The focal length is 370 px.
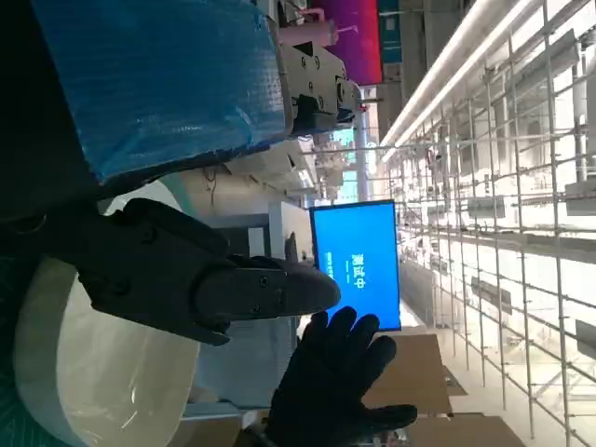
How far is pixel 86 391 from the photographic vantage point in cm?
29.8

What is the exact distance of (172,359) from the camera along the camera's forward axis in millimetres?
410

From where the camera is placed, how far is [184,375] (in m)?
0.410

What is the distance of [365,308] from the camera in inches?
60.20

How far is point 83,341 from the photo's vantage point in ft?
0.981

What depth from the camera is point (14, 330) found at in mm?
228

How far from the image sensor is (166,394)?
393mm

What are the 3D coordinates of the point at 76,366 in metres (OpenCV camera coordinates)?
(-0.175, 0.112, 0.288)

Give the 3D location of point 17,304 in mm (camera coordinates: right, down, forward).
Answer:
(-182, 51, 235)

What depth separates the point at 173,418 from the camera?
37.8 cm

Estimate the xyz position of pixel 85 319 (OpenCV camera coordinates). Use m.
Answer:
(-0.177, 0.079, 0.303)

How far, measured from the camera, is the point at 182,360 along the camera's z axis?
0.415m

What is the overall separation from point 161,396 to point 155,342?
0.186 feet

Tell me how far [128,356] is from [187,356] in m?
0.072
